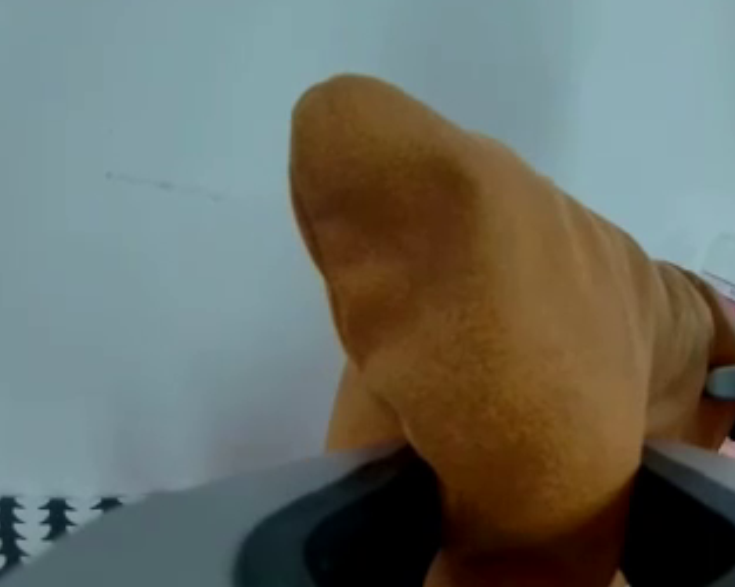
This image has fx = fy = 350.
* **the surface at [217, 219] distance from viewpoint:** 0.316 m
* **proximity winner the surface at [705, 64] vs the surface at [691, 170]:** the surface at [705, 64]
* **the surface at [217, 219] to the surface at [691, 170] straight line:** 1.080 m
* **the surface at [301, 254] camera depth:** 0.362 m
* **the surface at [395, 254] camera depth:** 0.095 m
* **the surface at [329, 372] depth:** 0.441 m
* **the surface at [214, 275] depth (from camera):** 0.337 m
